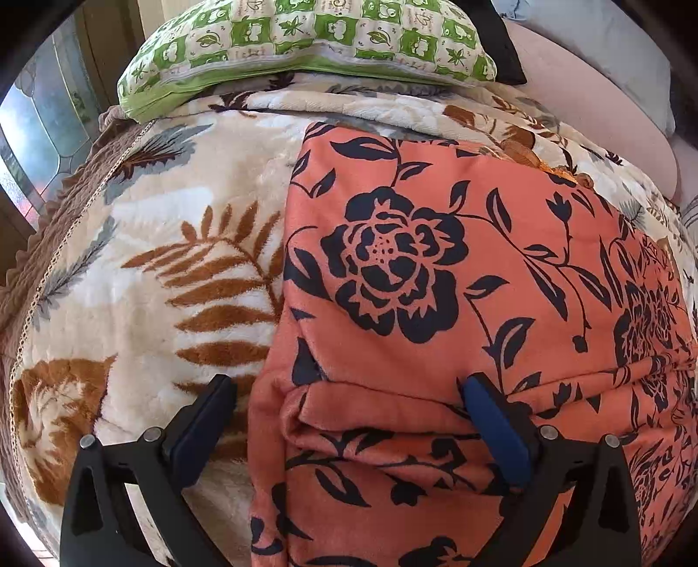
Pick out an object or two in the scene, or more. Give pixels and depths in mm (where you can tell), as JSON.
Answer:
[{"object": "window", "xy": [39, 130]}, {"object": "green-and-white patterned pillow", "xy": [305, 39]}, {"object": "cream leaf-print blanket", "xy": [144, 261], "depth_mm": 132}]

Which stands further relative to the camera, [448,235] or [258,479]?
[448,235]

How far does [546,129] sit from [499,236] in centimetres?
37.5

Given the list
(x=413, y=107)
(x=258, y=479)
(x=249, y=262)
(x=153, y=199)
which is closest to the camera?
(x=258, y=479)

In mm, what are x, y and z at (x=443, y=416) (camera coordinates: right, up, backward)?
(35, -43, -86)

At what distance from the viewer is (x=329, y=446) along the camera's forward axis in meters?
0.080

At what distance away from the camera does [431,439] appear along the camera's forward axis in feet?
0.275

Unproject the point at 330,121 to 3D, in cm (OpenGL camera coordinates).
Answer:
(-1.6, 16.2, -20.4)

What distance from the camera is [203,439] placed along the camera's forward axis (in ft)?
0.240

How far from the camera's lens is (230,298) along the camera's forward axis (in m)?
0.121

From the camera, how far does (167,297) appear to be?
0.396 feet

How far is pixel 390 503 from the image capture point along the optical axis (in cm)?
7.3

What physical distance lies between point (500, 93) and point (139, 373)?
1.774 feet

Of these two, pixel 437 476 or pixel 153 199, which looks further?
pixel 153 199

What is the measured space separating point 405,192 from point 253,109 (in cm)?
21.1

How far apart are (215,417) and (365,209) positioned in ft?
0.364

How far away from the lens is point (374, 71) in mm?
232

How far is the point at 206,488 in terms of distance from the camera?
0.073 metres
